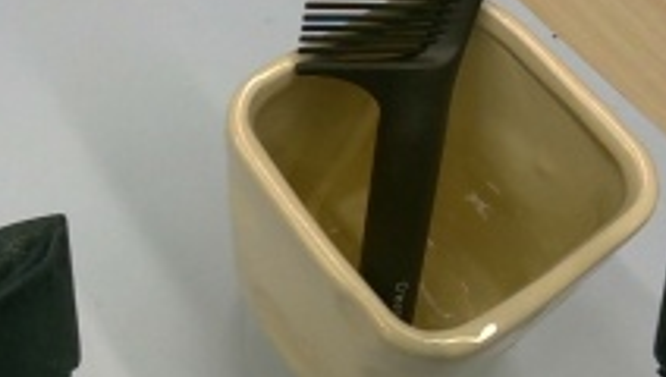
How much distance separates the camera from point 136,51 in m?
0.299

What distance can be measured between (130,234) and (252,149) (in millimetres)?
123

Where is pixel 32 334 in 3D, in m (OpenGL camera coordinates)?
(-0.035, -0.017, -0.077)

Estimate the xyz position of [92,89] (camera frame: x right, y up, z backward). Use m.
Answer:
(-0.102, 0.042, -0.287)

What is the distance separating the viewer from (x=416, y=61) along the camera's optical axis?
0.171 metres

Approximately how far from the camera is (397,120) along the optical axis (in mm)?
178

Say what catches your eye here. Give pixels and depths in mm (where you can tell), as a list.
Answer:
- cup (431, 284)
- comb (413, 36): 171 mm

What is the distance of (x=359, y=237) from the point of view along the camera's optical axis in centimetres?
26.2

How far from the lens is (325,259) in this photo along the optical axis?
0.140 metres

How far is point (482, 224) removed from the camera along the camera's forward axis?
0.227 m

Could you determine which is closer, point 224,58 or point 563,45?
point 224,58

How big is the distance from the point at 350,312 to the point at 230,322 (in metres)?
0.111

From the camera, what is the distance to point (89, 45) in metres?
0.298

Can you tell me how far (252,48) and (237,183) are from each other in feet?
0.503

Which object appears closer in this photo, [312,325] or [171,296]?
[312,325]

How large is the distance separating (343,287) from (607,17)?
0.947ft

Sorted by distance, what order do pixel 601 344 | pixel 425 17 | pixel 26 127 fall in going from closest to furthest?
pixel 425 17, pixel 601 344, pixel 26 127

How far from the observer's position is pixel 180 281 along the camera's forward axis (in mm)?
249
